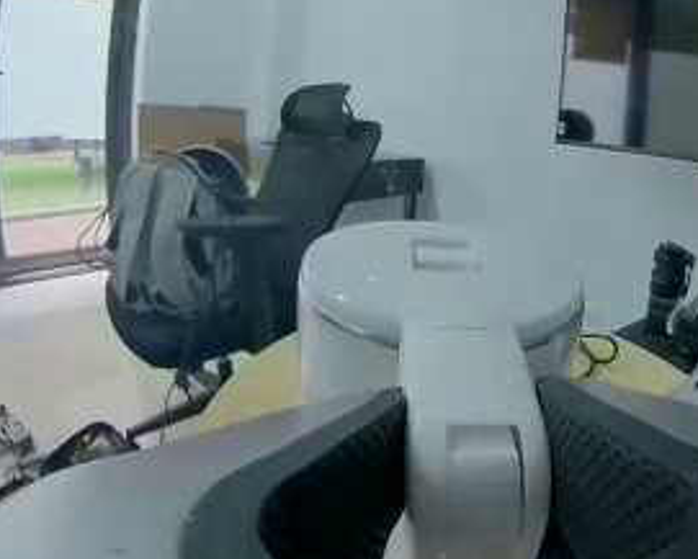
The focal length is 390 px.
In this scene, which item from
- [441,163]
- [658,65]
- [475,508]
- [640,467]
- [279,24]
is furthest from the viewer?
[279,24]

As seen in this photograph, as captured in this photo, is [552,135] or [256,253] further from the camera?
[552,135]

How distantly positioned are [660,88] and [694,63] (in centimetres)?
9.1

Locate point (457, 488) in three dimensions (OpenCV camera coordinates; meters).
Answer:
(0.023, 0.050, 0.089)

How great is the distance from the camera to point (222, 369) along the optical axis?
1.252 metres

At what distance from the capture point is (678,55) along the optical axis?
19.16 inches

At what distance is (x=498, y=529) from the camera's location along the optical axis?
3.44 inches

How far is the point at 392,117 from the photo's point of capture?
1.551 m

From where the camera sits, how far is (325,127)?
3.656 ft

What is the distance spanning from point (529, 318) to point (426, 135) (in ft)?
4.834

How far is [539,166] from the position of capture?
110.5 cm

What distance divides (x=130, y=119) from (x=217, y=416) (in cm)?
225.2

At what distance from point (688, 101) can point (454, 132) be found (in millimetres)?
902

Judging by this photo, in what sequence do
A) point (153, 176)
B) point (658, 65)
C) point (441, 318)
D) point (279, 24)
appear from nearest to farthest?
point (441, 318) → point (658, 65) → point (153, 176) → point (279, 24)

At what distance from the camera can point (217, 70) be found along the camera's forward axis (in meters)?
2.016

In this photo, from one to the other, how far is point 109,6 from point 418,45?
5.822 ft

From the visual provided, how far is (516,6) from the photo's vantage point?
0.987m

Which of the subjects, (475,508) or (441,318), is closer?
(475,508)

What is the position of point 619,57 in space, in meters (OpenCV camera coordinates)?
(0.585, -0.475, 0.621)

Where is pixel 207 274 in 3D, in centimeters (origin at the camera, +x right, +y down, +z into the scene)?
(-32.9, -0.5, 93.4)

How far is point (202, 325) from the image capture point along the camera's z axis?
0.944 meters

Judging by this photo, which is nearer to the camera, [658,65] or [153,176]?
[658,65]

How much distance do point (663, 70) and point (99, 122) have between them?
258.3 cm
